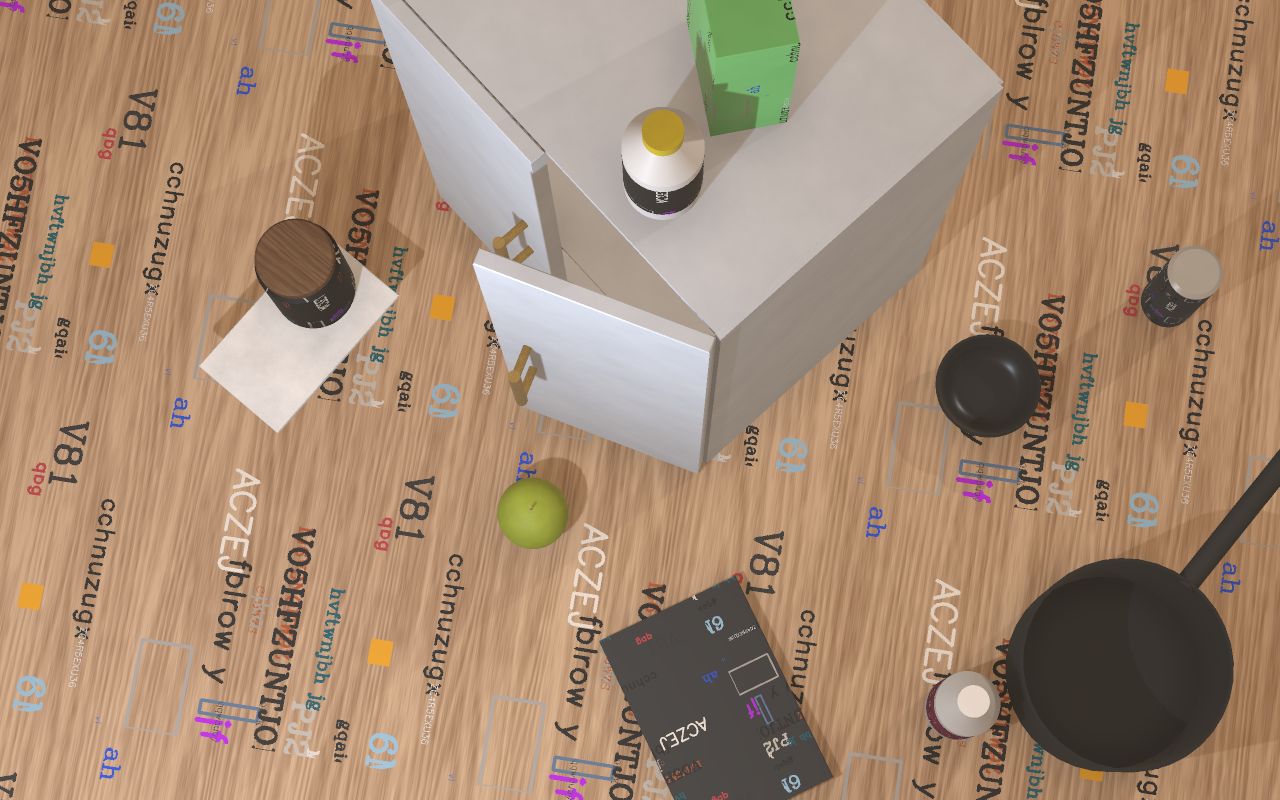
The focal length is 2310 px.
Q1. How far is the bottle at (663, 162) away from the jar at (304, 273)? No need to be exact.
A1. About 2 ft

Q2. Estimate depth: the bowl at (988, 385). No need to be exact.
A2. About 8 ft

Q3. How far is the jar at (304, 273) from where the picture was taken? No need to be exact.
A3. About 7 ft

